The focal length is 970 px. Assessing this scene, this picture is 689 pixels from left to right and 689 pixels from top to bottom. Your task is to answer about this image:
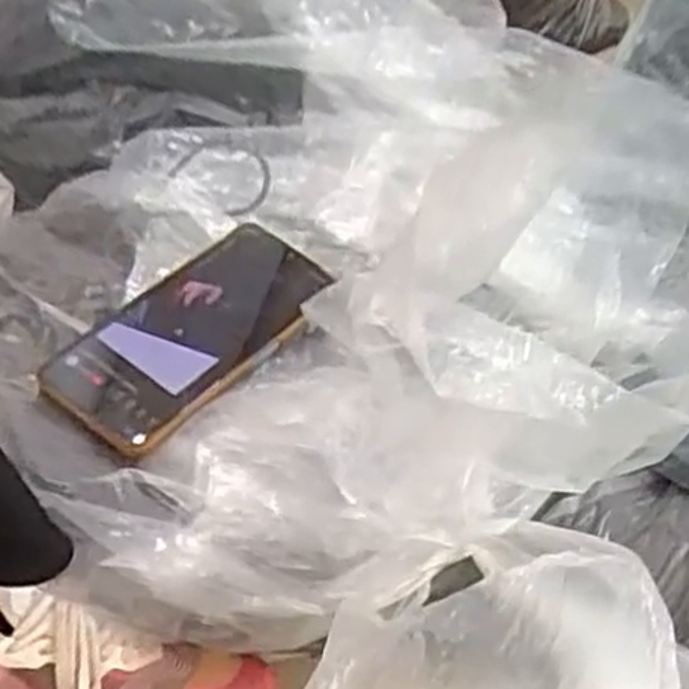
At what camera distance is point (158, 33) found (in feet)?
2.36

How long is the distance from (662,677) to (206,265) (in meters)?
0.34

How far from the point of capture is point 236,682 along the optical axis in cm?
53.8

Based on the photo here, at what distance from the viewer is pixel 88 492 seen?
0.47 meters

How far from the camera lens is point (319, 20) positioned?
74.5 centimetres

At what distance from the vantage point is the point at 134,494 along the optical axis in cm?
47.1

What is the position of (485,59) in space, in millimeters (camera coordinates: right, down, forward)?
(100, -190, 703)

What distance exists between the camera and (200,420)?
51.4cm

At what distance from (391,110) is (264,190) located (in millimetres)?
134

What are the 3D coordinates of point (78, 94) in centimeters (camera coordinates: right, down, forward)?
(-17.7, -16.3, 72.7)

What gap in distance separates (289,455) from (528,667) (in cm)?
17.1

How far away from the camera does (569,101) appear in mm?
674

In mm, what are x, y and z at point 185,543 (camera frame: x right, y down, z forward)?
(-75, 97, 462)

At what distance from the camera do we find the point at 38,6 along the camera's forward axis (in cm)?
76.9

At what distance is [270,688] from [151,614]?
0.08 m

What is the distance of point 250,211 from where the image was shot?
631 mm
